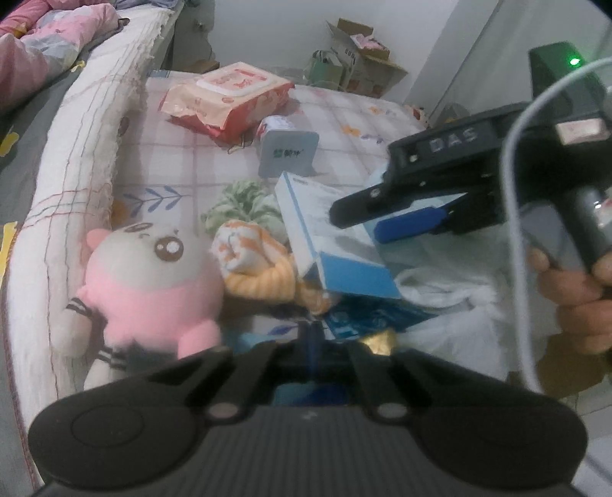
Question: Pixel (206, 71) or pixel (382, 202), which one's closer?
Answer: pixel (382, 202)

Question: how far away is pixel (406, 34) from the camera in this shot
Use m. Digits only.
Answer: 1.227

Question: the depth at pixel (399, 234) in m? Digits only.
Answer: 0.199

